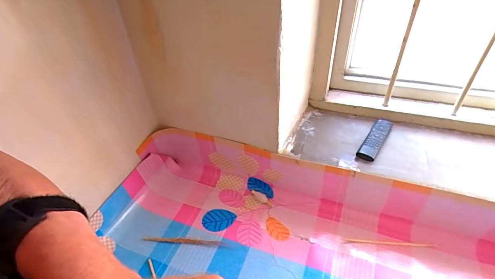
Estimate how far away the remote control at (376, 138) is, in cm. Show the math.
Opposite edges: (386, 120), (363, 160)
Physical size across the line of sight ≈ 12.2 cm
Apparent size = √((386 - 363)² + (160 - 120)²) = 46 px
Focal length ≈ 290 px
Distance = focal length · physical size / apparent size = 290 · 12.2 / 46 = 76.9 cm
